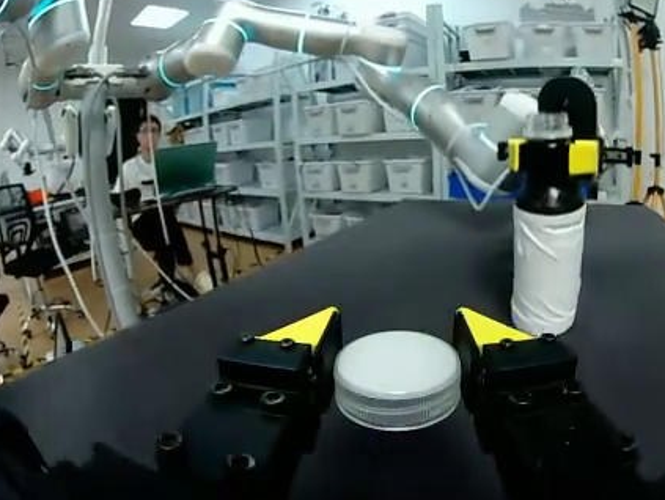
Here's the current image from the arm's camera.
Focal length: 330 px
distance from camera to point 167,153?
~1379 millimetres.
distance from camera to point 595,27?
~1068 millimetres.
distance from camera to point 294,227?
~2885 millimetres.
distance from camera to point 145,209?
~1246 millimetres.
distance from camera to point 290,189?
~2802 millimetres.
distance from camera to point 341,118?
~2187 millimetres.
